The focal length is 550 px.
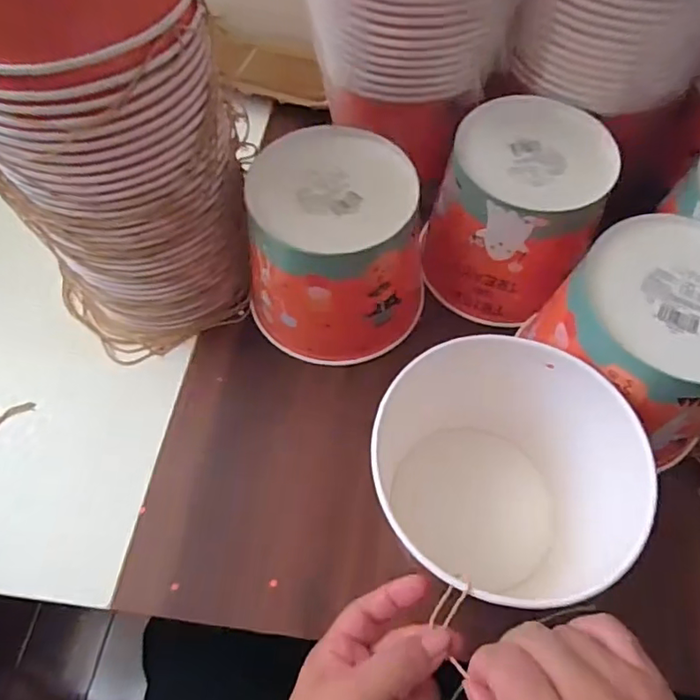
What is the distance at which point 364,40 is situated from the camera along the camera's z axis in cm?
43.2

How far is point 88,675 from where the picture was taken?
0.982m

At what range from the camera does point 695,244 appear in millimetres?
370

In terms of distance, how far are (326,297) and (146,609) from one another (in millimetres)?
264

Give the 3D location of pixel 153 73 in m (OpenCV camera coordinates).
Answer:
(-0.115, -0.162, 0.339)

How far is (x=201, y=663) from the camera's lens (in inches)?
19.98

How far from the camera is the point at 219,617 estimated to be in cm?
39.9

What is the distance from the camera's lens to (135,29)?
328 millimetres

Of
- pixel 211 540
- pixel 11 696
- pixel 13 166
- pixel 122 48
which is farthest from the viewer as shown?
pixel 11 696

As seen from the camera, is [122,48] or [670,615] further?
[670,615]

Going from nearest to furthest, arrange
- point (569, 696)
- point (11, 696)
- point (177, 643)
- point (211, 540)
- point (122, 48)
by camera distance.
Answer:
1. point (569, 696)
2. point (122, 48)
3. point (211, 540)
4. point (177, 643)
5. point (11, 696)

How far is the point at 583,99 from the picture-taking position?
0.459 m

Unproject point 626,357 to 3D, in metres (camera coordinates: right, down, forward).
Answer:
(0.170, 0.004, 0.332)

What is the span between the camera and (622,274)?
1.182ft

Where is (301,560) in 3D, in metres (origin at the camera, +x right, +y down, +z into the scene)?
(-0.037, 0.163, 0.423)

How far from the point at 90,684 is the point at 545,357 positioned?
103.2 centimetres

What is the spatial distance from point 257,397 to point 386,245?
0.179 m

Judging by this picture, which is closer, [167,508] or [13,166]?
[13,166]

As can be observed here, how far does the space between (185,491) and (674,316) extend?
1.253 ft

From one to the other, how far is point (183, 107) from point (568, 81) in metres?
0.306

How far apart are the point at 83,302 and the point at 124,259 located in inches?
5.37

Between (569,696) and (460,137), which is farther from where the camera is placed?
(460,137)

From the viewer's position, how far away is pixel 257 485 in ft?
1.475
